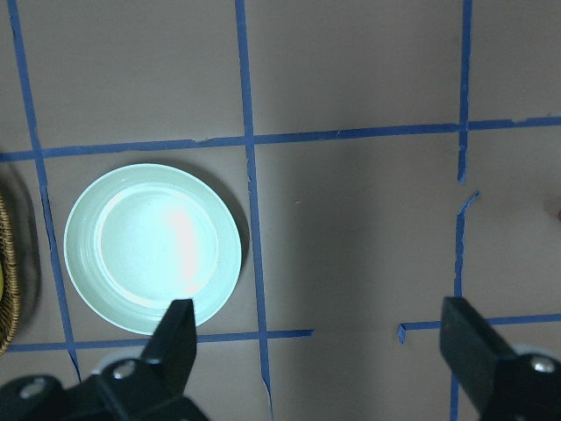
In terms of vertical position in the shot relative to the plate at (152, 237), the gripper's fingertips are further down.
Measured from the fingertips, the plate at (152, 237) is 36cm away.
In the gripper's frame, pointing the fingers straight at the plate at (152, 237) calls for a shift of 17cm to the left and 6cm down.
